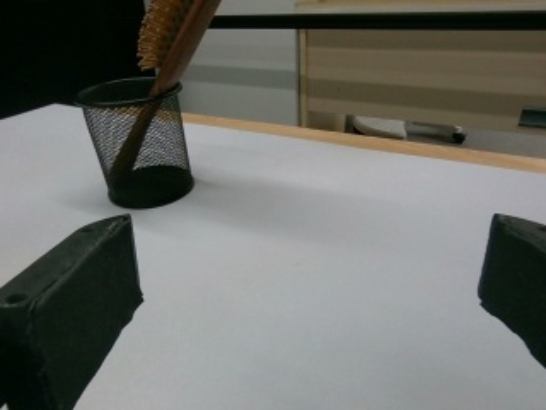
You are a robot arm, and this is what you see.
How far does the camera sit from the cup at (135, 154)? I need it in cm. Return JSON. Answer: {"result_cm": 31.2}
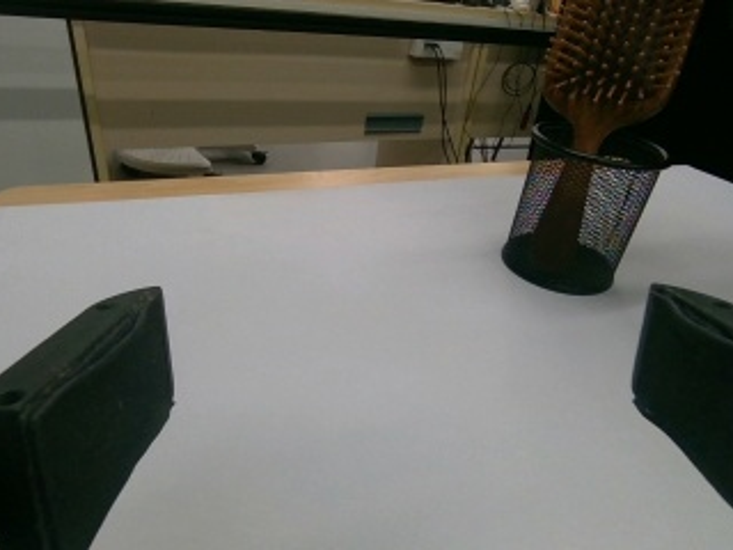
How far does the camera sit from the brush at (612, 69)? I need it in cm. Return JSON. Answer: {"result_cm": 32.4}
